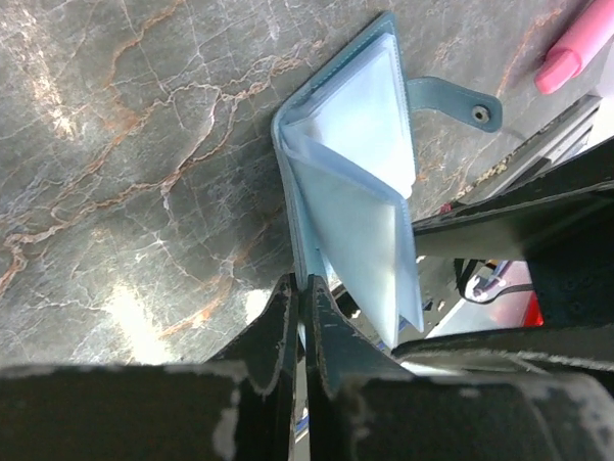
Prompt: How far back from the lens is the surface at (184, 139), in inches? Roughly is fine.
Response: ~6 in

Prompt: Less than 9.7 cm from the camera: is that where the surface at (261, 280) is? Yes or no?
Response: no

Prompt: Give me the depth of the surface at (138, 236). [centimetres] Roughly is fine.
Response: ~15 cm

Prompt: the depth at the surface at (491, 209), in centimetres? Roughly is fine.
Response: ~16 cm

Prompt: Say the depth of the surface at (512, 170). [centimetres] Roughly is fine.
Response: ~43 cm

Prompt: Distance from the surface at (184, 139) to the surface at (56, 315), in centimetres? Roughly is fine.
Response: ~7 cm

